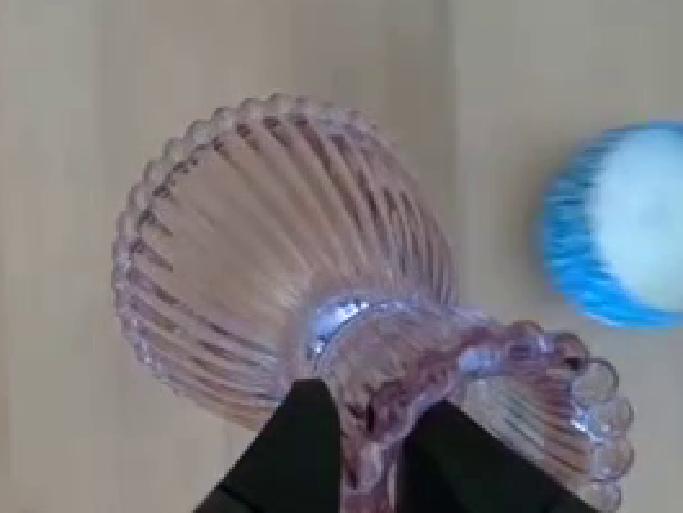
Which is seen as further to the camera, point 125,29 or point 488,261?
point 125,29

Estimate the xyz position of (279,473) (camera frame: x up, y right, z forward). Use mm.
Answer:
(-20, -6, 78)

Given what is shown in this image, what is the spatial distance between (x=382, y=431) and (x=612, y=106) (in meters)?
0.22

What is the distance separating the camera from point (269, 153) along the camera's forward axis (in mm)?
155

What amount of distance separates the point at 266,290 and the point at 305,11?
29.7cm

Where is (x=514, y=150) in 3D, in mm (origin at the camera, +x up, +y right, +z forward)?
(34, 56, 278)

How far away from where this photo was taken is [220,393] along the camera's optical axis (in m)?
0.15

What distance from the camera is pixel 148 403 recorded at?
377mm

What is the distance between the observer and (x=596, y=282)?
25.0 cm

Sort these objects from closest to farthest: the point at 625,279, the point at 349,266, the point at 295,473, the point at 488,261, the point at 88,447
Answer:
the point at 295,473, the point at 349,266, the point at 625,279, the point at 488,261, the point at 88,447

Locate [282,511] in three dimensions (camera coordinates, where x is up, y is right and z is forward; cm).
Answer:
(-2.2, -0.5, 7.0)

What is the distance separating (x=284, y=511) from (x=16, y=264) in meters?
0.33

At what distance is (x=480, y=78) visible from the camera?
0.908 ft

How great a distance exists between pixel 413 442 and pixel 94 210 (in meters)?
0.32

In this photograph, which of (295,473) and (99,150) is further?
(99,150)

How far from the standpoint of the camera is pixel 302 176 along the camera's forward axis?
0.15 metres

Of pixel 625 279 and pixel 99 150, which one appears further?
pixel 99 150

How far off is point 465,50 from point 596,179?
0.06 m

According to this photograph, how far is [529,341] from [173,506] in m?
0.30

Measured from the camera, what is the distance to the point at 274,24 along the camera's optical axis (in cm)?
41.1

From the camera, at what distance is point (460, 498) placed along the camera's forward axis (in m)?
0.07

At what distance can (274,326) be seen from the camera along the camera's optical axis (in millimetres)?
145

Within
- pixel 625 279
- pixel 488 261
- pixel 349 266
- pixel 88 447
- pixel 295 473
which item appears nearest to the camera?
pixel 295 473
